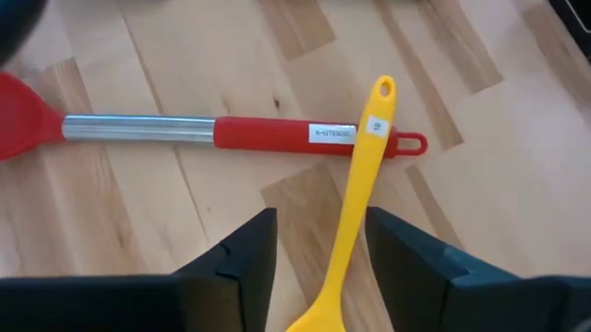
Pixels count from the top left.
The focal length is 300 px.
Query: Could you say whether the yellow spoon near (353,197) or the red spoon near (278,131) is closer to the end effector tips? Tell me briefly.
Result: The nearer one: the yellow spoon.
